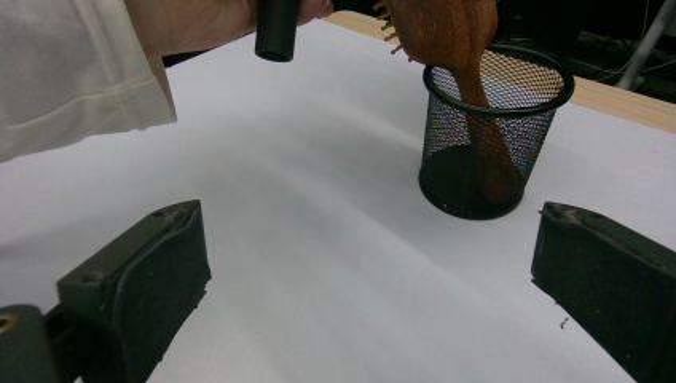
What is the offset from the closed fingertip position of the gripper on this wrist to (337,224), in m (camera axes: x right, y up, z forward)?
(-0.009, -0.019, 0.159)

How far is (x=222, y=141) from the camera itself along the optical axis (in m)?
0.358

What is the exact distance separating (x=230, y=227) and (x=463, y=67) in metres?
0.208

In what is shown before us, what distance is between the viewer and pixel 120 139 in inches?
14.84

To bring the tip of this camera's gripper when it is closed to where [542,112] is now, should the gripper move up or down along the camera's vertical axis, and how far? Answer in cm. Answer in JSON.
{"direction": "up", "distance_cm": 5.0}

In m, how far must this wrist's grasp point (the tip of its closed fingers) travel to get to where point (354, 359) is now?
0.128

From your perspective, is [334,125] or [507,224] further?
[334,125]

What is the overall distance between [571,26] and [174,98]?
1.643 m

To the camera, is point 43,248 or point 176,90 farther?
point 176,90

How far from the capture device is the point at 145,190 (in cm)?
31.7

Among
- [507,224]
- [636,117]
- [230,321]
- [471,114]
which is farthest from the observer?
[636,117]

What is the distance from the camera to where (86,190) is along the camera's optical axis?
32.4cm

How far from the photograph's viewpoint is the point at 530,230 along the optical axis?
0.252 meters

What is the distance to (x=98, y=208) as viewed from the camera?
12.05 inches

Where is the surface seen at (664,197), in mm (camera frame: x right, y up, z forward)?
(247, -5, 261)

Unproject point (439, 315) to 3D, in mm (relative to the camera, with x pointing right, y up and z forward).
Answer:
(63, -77, 215)

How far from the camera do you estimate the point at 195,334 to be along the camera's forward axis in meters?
0.219

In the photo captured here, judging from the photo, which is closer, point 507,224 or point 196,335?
point 196,335

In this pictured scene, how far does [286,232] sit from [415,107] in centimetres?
19.9

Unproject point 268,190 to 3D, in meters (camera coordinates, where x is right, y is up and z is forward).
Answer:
(-0.060, 0.000, 0.304)

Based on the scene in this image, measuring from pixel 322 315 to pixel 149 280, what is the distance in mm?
171

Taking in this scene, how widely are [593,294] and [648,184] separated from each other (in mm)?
278

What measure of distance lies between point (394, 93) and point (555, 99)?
0.715ft

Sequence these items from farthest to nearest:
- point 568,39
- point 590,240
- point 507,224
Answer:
1. point 568,39
2. point 507,224
3. point 590,240

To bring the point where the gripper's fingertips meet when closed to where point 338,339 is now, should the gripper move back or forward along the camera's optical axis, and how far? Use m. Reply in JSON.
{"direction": "forward", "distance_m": 0.098}

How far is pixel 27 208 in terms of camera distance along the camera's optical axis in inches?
12.33

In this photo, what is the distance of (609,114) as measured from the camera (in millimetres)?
351
